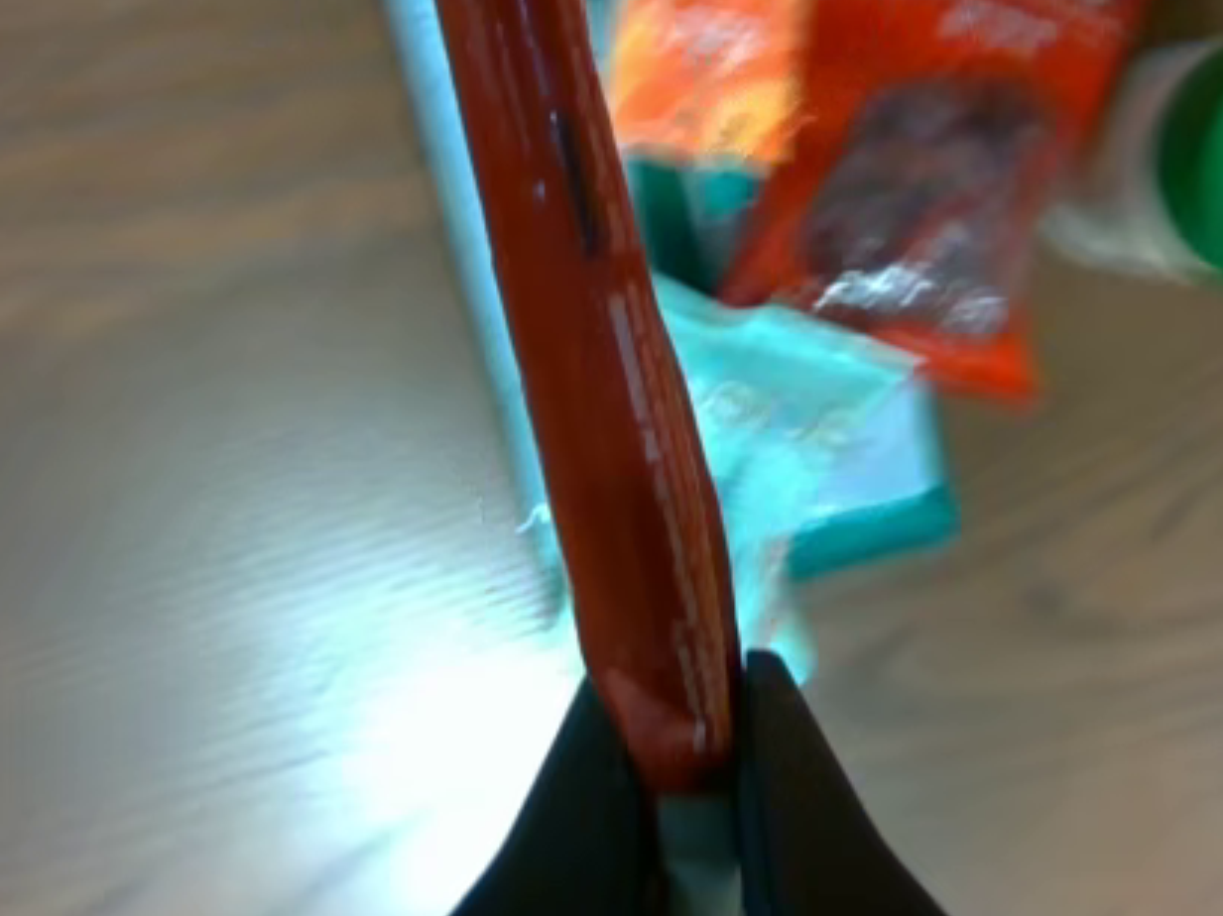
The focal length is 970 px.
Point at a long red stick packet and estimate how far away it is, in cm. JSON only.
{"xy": [620, 447], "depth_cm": 7.6}
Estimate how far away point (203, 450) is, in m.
0.29
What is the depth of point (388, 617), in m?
0.31
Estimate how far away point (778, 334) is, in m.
0.26
